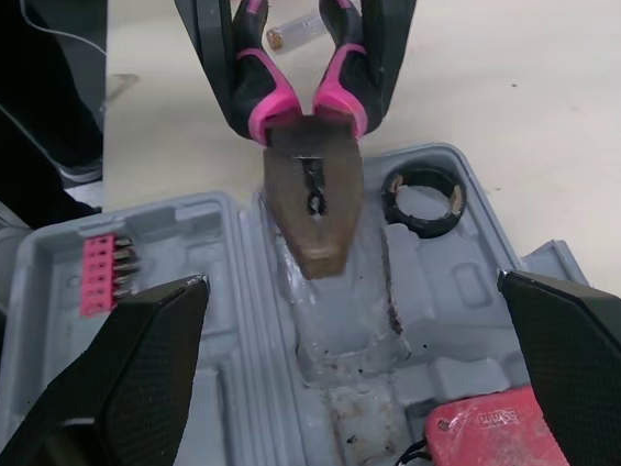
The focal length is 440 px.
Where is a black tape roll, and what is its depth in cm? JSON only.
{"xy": [414, 174], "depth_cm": 24.4}
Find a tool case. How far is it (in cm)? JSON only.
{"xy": [280, 431], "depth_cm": 18.2}
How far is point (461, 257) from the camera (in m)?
0.224
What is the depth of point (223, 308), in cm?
21.7
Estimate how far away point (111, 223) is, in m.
0.235
